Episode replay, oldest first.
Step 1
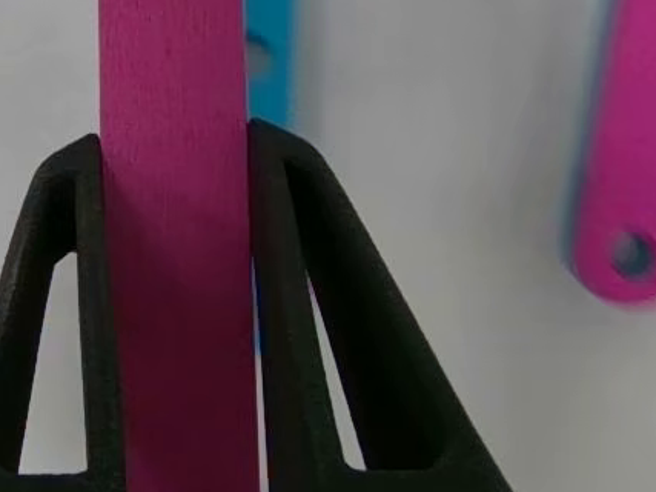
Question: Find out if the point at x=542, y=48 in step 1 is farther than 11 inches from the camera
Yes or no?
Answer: No

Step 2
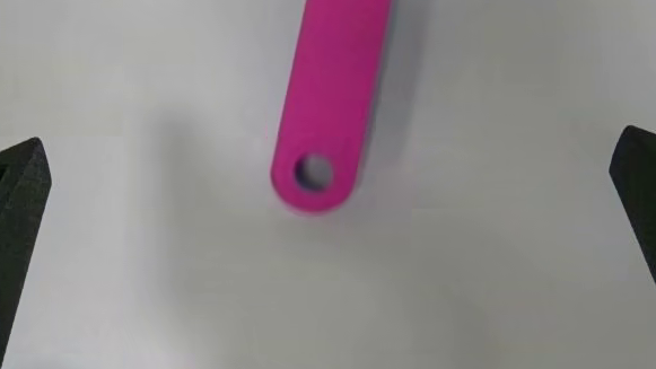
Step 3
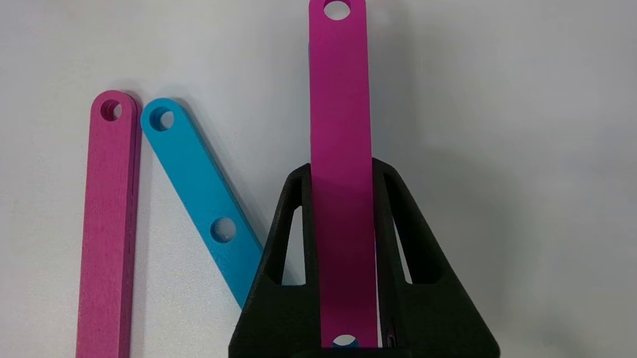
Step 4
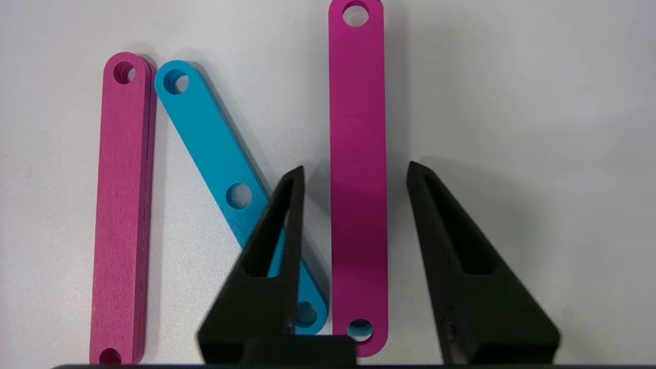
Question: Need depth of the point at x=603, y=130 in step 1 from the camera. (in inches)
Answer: About 7.8 inches

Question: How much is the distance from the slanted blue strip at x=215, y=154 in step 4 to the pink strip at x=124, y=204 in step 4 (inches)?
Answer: About 1.6 inches

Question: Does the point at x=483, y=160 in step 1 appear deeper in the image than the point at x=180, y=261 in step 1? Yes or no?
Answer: Yes

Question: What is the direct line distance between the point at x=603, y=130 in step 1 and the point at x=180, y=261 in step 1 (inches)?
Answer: About 4.0 inches

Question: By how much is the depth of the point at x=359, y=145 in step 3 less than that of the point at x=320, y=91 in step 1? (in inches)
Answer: 3.3 inches

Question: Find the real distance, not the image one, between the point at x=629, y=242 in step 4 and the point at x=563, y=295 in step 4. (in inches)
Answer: About 1.2 inches

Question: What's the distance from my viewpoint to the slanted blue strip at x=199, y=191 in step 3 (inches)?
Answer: About 5.5 inches

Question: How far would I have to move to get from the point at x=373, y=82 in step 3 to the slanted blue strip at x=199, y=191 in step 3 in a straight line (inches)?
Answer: About 3.2 inches

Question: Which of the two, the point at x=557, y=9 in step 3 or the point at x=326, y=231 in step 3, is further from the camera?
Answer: The point at x=557, y=9 in step 3

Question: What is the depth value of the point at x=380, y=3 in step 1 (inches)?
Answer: About 8.2 inches

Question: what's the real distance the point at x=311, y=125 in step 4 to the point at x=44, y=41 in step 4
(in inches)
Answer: About 4.7 inches

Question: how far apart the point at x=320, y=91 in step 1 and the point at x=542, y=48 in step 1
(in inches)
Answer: About 1.8 inches

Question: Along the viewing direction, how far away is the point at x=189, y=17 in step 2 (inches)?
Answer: About 7.4 inches

